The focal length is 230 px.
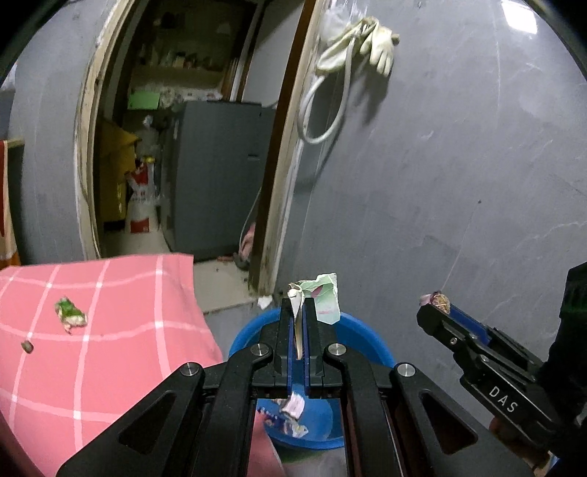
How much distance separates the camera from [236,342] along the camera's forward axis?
324mm

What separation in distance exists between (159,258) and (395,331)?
2.223 feet

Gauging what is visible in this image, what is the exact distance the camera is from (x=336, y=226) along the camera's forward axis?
0.81 metres

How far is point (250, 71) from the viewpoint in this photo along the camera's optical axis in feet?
4.29

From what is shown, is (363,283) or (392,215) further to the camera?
(363,283)

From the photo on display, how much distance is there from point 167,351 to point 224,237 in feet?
3.50

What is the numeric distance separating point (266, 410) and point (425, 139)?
0.81 metres

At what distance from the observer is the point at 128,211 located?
124.2 cm

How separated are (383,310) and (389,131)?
1.855 ft

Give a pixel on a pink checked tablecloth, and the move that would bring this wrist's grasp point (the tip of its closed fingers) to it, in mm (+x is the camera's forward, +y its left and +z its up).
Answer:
(110,330), offset (50, 212, -62)

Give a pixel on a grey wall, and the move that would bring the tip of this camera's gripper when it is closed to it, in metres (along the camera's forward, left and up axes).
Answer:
(459,165), offset (0.298, -0.415, 0.240)

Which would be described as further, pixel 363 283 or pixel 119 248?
pixel 119 248

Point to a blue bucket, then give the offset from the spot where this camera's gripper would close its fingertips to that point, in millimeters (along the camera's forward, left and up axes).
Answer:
(361, 336), offset (253, -125, -131)

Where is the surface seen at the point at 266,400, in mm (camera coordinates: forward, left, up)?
(453, 69, -375)

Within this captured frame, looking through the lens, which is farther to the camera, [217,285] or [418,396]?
[217,285]

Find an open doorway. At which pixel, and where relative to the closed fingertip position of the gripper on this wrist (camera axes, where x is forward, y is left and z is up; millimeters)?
(191, 147), offset (726, 462, 480)

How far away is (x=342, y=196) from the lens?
30.24 inches

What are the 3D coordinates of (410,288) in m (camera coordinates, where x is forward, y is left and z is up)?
(0.589, -0.339, -0.120)

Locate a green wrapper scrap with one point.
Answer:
(70, 316)

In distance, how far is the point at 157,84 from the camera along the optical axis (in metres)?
1.17

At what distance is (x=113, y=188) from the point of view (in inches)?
43.27

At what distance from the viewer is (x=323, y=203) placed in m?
0.85
